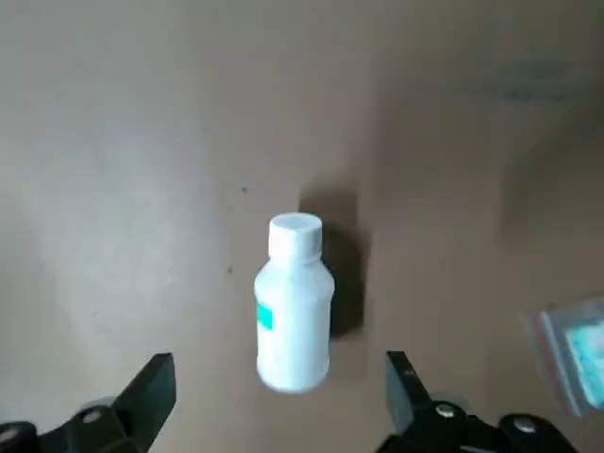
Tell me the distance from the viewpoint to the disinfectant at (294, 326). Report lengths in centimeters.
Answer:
20.0 centimeters
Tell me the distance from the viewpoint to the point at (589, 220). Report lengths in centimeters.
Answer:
19.7 centimeters
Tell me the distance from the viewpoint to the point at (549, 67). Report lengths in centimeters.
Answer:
17.4 centimeters
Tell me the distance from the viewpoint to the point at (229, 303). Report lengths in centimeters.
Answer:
24.9 centimeters
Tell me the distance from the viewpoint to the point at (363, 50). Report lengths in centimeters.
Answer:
18.2 centimeters
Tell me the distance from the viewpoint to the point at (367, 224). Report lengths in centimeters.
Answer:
21.5 centimeters
